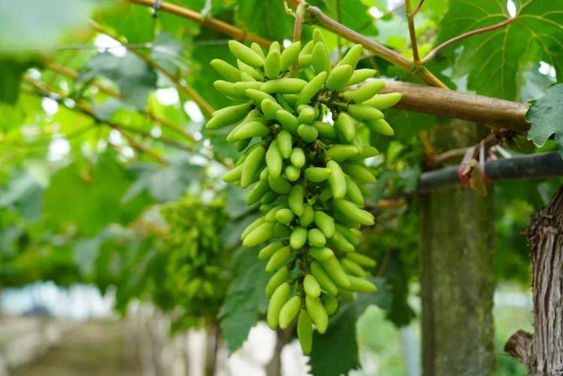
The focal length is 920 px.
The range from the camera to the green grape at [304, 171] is 69cm.
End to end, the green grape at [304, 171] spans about 23cm.
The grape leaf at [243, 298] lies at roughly 102cm from the camera.
